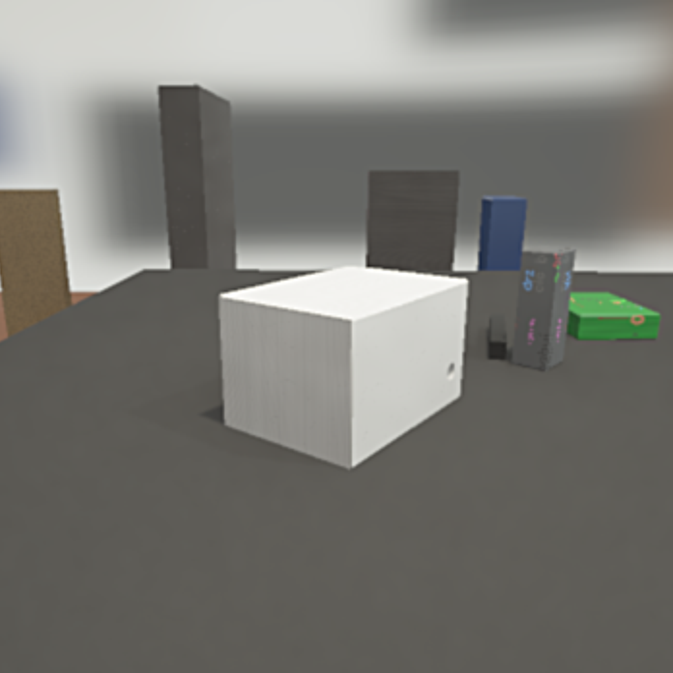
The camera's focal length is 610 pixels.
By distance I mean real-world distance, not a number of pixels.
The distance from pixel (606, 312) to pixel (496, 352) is 4 in.
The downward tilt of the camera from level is 16 degrees.
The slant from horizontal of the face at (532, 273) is 90 degrees.
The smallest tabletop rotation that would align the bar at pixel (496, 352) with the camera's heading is 13 degrees.
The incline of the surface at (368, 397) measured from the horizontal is 90 degrees.
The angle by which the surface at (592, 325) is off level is 88 degrees.
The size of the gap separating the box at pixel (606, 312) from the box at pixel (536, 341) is 2 in.
